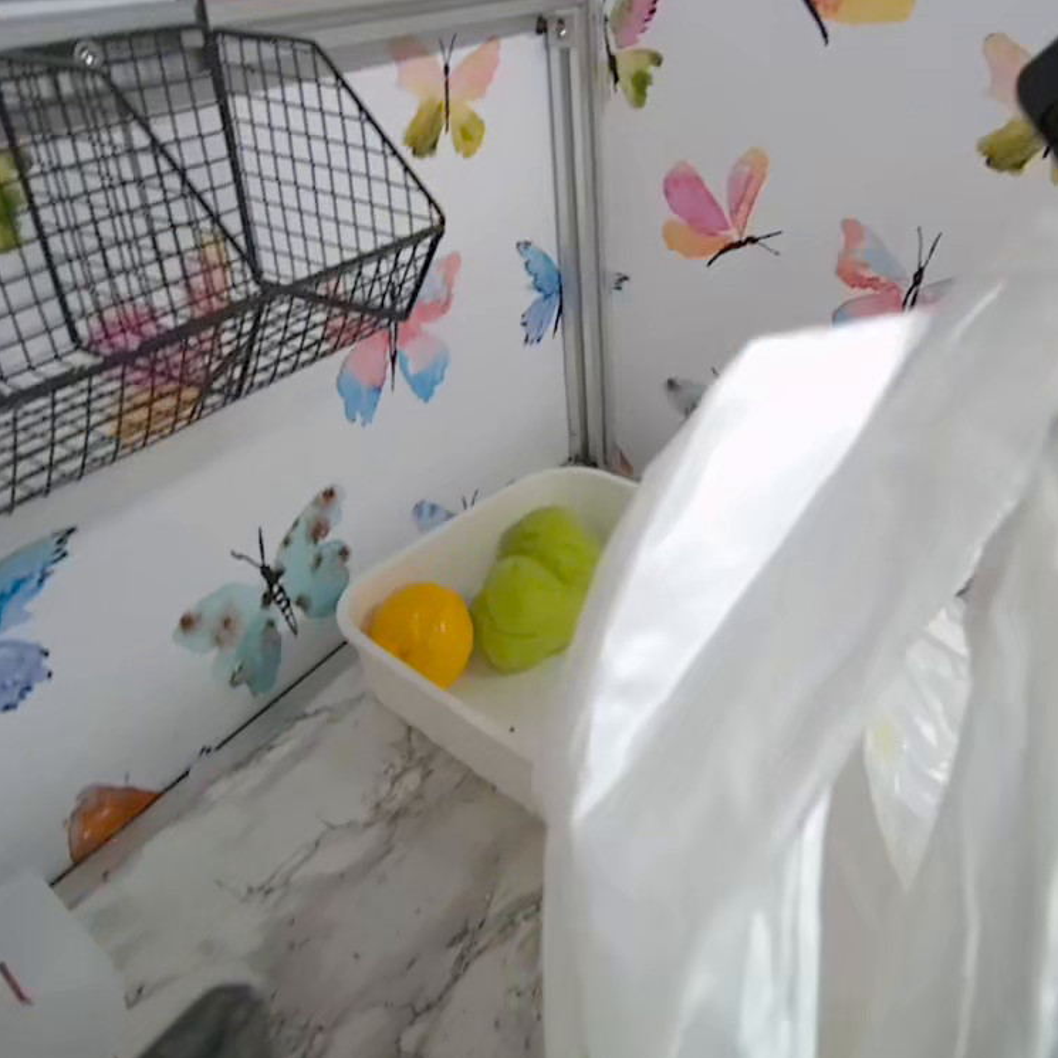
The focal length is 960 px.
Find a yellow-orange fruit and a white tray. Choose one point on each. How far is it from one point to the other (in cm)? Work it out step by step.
Yellow-orange fruit: at (425, 629), depth ≈ 61.1 cm
White tray: at (436, 722), depth ≈ 57.6 cm
Difference in the image plane ≈ 4.9 cm
Depth difference = 61.1 − 57.6 = 3.5 cm
Distance = √(difference in the image plane² + depth difference²) = √(4.9² + 3.5²) = 6.0 cm
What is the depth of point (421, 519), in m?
0.786
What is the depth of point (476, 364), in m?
0.813
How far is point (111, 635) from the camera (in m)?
0.561
